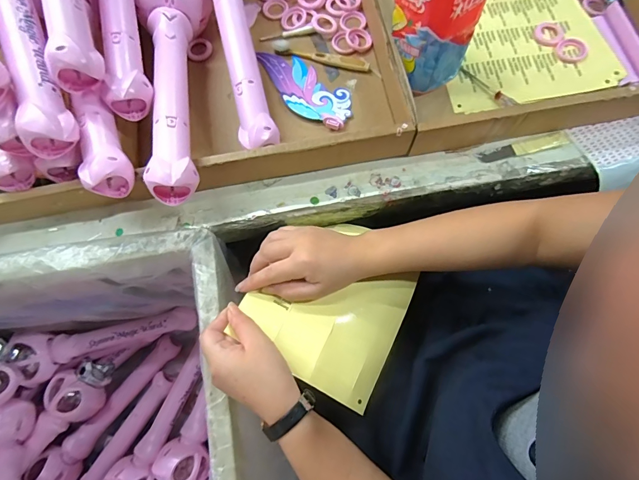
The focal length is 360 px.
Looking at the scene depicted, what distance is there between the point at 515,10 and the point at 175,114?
497 millimetres

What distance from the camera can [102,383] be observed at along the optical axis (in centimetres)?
67.0

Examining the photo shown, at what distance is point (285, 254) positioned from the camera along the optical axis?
377mm

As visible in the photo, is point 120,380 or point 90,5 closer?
point 90,5

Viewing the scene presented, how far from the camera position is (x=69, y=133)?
1.138ft

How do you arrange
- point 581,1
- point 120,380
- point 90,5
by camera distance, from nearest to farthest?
point 90,5, point 581,1, point 120,380

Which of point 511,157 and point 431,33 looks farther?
point 511,157

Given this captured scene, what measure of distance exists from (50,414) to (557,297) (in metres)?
0.841

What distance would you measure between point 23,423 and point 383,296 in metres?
0.651

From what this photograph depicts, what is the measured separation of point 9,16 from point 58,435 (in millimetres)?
660

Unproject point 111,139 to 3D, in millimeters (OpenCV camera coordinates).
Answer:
(-216, -104, 372)

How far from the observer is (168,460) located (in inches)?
24.61

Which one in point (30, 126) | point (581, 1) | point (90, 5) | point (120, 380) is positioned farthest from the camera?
point (120, 380)

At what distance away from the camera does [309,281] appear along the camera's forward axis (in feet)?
1.245

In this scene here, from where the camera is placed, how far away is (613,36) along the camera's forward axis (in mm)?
483

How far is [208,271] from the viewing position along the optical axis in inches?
15.34

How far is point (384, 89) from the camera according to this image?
0.482 metres

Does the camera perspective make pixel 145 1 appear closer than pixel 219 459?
No

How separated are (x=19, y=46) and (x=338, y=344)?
432 mm

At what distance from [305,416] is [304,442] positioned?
2.0cm

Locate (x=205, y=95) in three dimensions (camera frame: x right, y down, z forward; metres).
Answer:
(-0.157, -0.199, 0.492)

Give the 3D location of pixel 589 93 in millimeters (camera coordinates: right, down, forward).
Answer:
(348, -189, 461)

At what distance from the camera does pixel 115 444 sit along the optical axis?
2.207 feet
